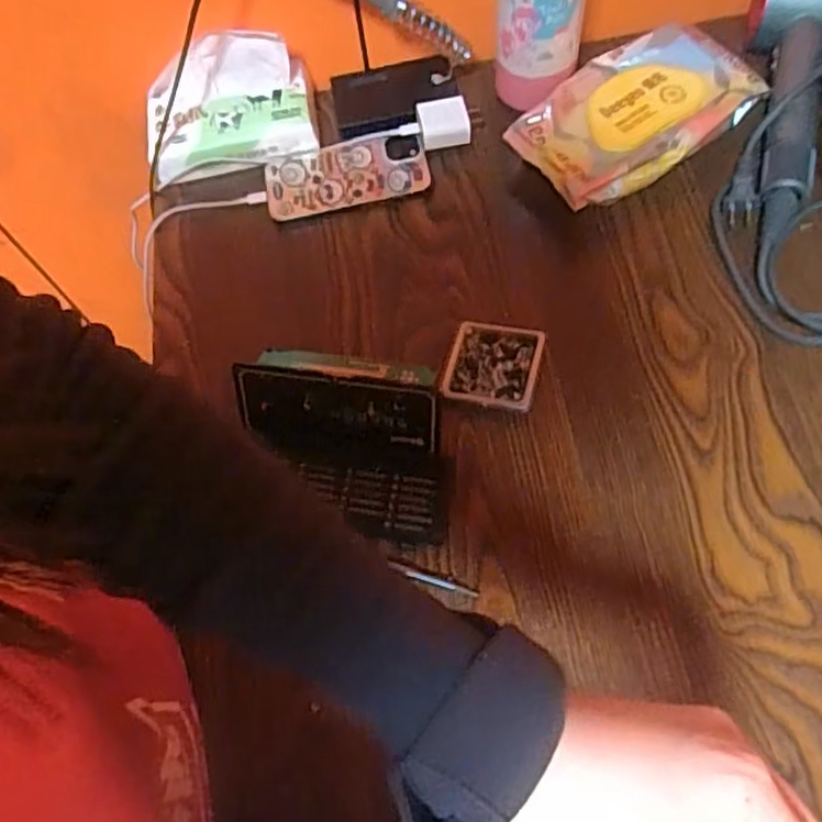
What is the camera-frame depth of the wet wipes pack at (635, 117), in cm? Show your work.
Opposite edges: (545, 177), (728, 49)
Physical span parallel to the image plane ≈ 17.6 cm
Apparent span = √((728 − 545)² + (177 − 49)²) = 223 px
Focal length ≈ 710 px
Distance = focal length × physical span / apparent span = 710 × 17.6 / 223 = 56.0 cm
